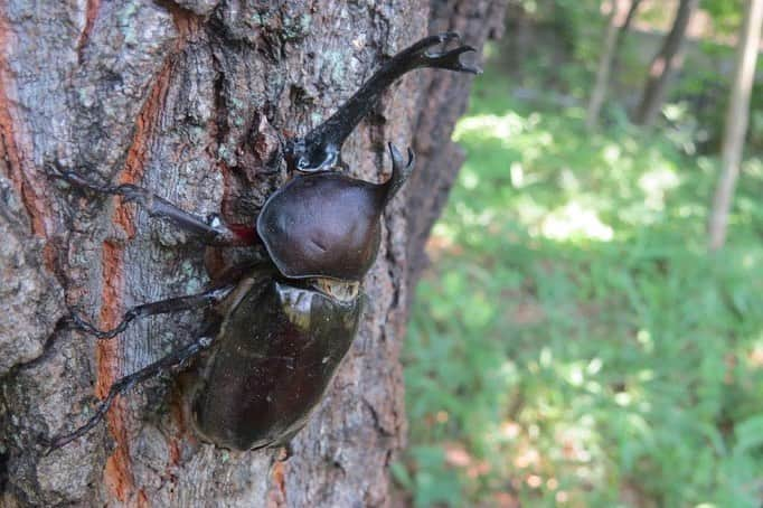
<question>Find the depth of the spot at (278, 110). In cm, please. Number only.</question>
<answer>14.9</answer>
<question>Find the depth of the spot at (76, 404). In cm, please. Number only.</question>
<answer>14.2</answer>
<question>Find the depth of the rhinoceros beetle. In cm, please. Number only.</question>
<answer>15.4</answer>
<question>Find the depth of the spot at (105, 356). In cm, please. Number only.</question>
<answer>14.6</answer>
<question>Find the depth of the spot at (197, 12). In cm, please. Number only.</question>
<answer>13.4</answer>
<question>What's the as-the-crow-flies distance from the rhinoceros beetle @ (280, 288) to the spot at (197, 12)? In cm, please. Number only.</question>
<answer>4.4</answer>
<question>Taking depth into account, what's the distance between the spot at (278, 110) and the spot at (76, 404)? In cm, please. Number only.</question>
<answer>5.2</answer>
